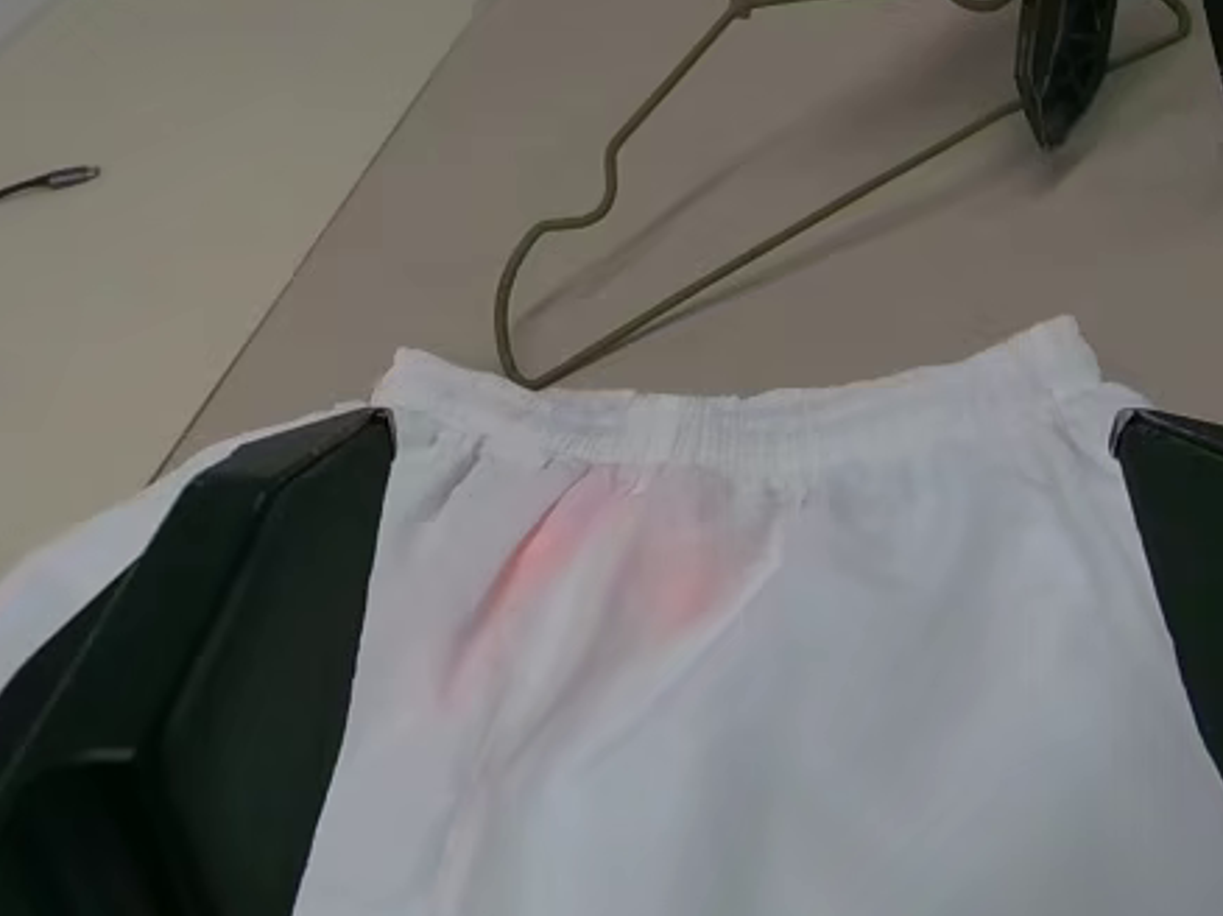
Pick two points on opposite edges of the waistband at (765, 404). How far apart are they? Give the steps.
True span ≈ 21.1 cm
Edge pixels: (440, 421), (1082, 389)
Span in pixels = √((1082 − 440)² + (421 − 389)²) = 643 px
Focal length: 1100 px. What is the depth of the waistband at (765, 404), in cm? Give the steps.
Distance from the camera = focal length × true span / span in pixels = 1100 × 21.1 / 643 = 36.1 cm
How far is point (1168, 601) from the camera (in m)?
0.10
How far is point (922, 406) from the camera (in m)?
0.34
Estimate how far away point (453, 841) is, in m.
0.27
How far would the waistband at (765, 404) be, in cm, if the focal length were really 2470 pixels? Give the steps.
Distance from the camera = focal length × true span / span in pixels = 2470 × 21.1 / 643 = 81.1 cm
